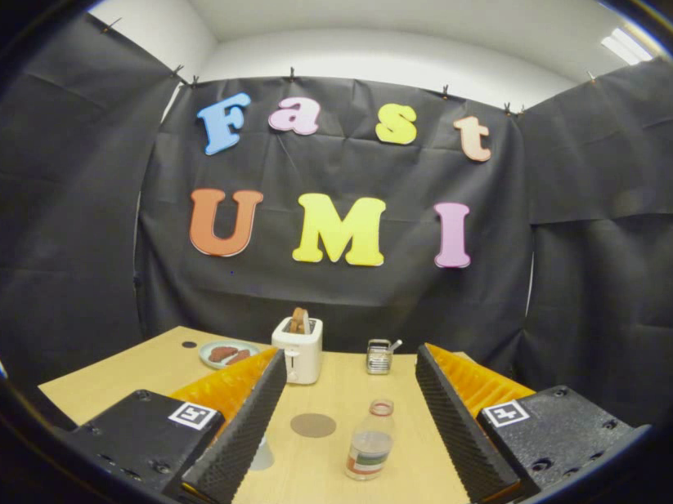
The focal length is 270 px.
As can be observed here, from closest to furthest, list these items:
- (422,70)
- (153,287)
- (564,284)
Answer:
1. (564,284)
2. (153,287)
3. (422,70)

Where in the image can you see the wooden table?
(342, 475)

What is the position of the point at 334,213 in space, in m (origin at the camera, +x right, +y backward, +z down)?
(-0.010, -1.040, -0.172)

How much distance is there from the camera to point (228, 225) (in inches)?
40.51

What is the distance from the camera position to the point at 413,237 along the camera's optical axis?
1.02 metres

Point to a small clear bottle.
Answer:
[370,443]

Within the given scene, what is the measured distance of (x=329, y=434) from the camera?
417mm

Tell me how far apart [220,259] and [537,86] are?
2.19 m

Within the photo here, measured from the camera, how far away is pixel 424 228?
1029 millimetres

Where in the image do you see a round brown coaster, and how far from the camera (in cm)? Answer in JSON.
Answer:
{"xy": [313, 425], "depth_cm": 44.9}

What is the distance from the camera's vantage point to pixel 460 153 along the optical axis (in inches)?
41.94

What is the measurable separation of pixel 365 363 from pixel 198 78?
186.8cm

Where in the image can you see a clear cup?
(261, 455)

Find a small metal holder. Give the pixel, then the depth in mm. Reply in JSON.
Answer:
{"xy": [379, 356], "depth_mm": 724}

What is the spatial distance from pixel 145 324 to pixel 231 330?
0.46 meters

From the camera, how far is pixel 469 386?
9.0 centimetres

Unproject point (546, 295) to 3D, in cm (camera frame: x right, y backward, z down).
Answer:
(91.2, -89.5, 22.3)

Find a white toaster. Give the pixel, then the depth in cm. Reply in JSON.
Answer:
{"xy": [298, 350], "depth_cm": 62.1}

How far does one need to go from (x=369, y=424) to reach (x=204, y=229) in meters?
1.02

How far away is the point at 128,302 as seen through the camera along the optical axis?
912 millimetres

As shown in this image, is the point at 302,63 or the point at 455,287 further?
the point at 302,63

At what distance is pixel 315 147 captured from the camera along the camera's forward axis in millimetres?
1063

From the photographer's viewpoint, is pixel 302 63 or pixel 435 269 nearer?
pixel 435 269
